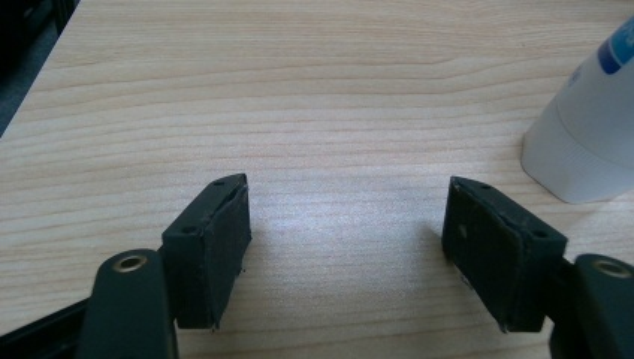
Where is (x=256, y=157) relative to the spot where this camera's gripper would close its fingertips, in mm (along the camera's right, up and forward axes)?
(-32, 16, 9)

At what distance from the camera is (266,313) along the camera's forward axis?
9.6 centimetres

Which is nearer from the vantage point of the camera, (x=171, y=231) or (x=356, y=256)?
(x=171, y=231)

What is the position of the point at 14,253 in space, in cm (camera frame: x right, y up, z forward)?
(-9.6, -2.3, 10.2)

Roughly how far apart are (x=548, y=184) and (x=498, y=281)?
65mm

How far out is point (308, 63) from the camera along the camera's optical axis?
14.8 cm

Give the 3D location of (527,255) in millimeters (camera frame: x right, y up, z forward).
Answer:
(41, -15, 63)

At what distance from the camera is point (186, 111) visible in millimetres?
133

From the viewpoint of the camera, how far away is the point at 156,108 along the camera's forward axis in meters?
0.133

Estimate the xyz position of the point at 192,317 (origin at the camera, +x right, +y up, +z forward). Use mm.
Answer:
(-26, -29, 68)

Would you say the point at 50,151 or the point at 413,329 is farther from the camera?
the point at 50,151

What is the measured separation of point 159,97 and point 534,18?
0.189m

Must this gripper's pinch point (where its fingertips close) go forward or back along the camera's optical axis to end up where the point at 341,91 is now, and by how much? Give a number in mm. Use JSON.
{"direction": "forward", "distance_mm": 26}

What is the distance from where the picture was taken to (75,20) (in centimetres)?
15.9

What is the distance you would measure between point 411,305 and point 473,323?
0.018 meters

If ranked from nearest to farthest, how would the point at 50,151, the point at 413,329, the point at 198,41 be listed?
1. the point at 413,329
2. the point at 50,151
3. the point at 198,41

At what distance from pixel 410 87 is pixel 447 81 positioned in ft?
0.058

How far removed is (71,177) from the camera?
4.59 inches

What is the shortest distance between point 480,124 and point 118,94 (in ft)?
0.496

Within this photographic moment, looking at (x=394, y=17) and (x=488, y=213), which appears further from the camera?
(x=394, y=17)

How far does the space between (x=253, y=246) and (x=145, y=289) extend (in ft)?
0.168

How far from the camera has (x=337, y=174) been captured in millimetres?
119

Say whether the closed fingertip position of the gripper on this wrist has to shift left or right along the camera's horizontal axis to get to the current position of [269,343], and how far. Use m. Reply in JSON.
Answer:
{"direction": "left", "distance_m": 0.023}

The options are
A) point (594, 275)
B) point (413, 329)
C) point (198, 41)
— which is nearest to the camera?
point (594, 275)

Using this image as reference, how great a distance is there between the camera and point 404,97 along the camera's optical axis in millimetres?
139

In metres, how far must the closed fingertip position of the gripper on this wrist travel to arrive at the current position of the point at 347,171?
0.013

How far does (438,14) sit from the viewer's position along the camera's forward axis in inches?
6.61
